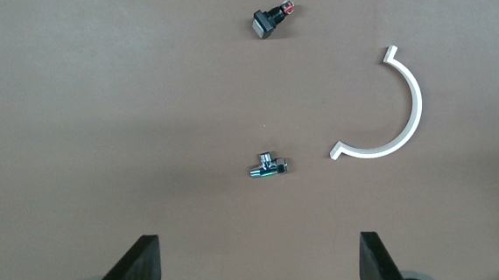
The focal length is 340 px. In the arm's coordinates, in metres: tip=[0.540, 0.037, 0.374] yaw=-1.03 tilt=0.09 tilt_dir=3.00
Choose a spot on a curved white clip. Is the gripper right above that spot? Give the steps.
Curved white clip: at (366, 153)
Spot straight below the gripper: (289, 115)
Gap right in the picture ≈ 0.118 m
Gap up in the picture ≈ -0.058 m
Picture right, in the arm's axes = (cos(yaw), sin(yaw)) = (cos(-1.03), sin(-1.03)) = (0.515, -0.857)
Picture up, in the arm's axes = (-sin(yaw), cos(yaw)) = (0.857, 0.515)
Move = gap right × picture right + gap up × picture up = 0.118 × (0.515, -0.857) + (-0.058) × (0.857, 0.515) = (0.011, -0.131) m
Goal = tip + move = (0.540, 0.037) + (0.011, -0.131) = (0.551, -0.094) m
Length of the move = √(0.011² + (-0.131)²) = 0.131 m
Lined up (within 0.02 m)? 0.131 ≥ 0.02, so no
